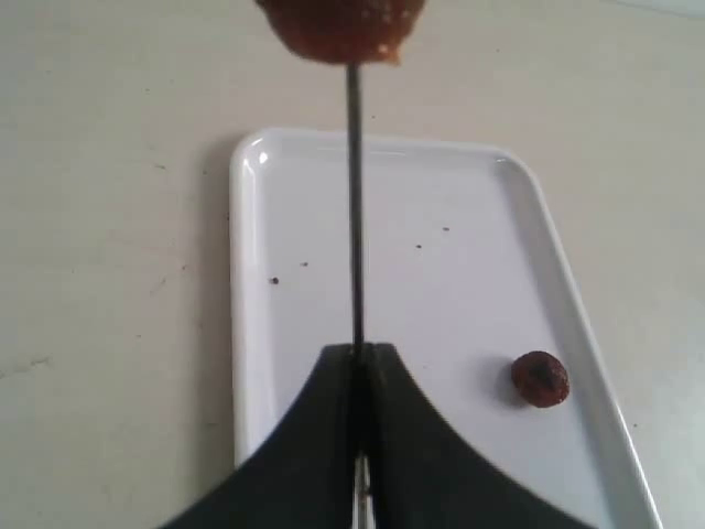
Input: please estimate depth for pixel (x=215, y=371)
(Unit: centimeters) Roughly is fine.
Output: 24 cm
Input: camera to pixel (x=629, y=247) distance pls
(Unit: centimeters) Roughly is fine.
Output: 36 cm
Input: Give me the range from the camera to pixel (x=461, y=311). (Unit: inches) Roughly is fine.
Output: 12 in
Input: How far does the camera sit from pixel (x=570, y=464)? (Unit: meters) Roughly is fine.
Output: 0.27 m
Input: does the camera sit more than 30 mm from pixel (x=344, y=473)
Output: Yes
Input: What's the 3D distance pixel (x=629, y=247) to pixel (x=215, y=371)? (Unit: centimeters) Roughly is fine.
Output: 28 cm
